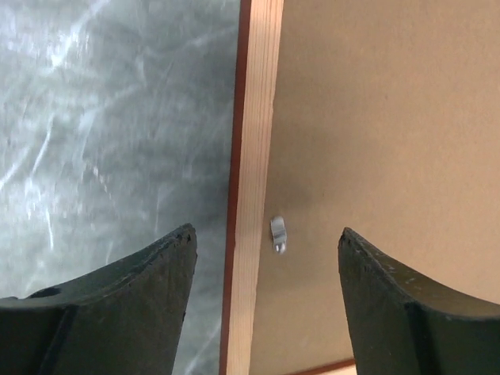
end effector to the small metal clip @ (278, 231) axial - 2 cm
